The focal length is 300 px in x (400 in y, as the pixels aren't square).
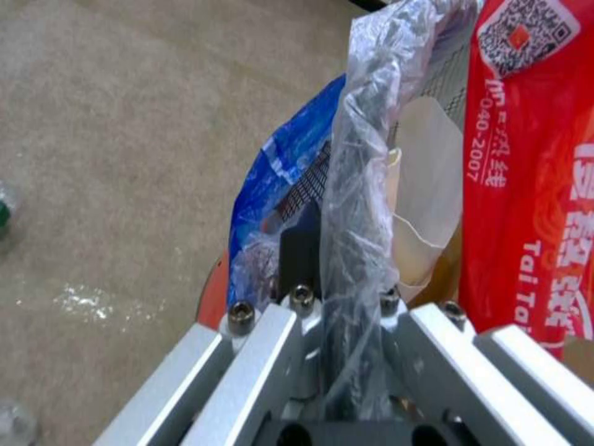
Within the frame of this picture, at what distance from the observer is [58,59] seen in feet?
2.15

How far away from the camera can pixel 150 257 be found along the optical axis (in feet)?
1.67

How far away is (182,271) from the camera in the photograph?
51.7 centimetres

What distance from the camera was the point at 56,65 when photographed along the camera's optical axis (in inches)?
25.39

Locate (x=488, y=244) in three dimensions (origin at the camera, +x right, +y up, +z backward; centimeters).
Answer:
(5.8, -0.5, -9.0)

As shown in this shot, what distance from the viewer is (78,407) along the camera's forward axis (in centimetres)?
38.4

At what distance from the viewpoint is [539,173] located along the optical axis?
0.08 meters

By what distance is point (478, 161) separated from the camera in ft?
0.30

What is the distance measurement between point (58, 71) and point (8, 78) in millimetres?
83

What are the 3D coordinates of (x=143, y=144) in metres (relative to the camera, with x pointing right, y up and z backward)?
(-0.317, 0.118, -0.618)

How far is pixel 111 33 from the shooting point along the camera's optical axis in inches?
29.67

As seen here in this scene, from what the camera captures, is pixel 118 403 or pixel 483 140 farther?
pixel 118 403

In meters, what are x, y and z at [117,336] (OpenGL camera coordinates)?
(-0.264, -0.128, -0.437)

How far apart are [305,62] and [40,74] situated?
69.2 centimetres

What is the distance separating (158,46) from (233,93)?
221 millimetres

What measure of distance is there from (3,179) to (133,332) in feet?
0.99

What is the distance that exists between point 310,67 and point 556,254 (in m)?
0.97

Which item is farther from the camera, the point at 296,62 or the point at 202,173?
the point at 296,62

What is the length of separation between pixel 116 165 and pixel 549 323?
65.5cm

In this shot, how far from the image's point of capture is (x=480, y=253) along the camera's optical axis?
0.09 meters

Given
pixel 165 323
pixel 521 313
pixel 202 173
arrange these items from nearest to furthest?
1. pixel 521 313
2. pixel 165 323
3. pixel 202 173

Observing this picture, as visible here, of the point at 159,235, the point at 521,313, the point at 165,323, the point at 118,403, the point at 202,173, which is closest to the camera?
the point at 521,313

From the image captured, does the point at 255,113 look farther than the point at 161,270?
Yes
